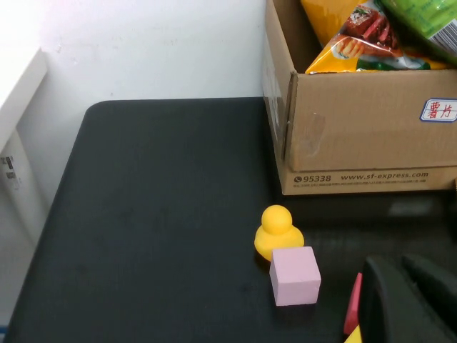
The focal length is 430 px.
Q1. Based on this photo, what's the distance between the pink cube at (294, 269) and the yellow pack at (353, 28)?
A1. ~22.4 centimetres

